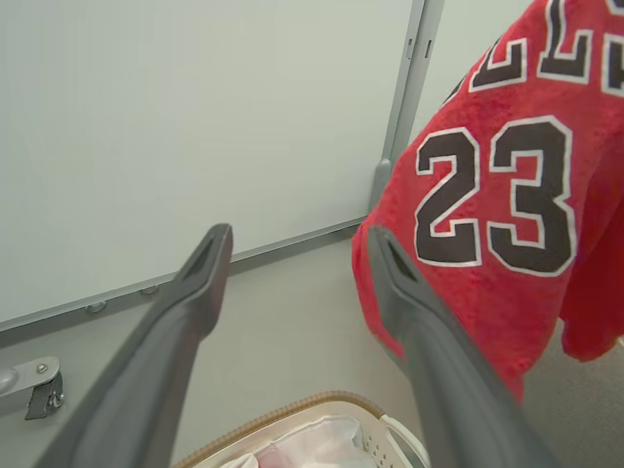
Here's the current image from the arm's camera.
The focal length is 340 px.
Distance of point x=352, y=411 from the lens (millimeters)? about 436 mm
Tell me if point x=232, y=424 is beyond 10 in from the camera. yep
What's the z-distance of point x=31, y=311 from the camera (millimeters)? about 550 mm
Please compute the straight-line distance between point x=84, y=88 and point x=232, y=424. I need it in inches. about 21.2 in
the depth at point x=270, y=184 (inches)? about 26.9 in
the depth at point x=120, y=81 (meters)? about 0.441 m
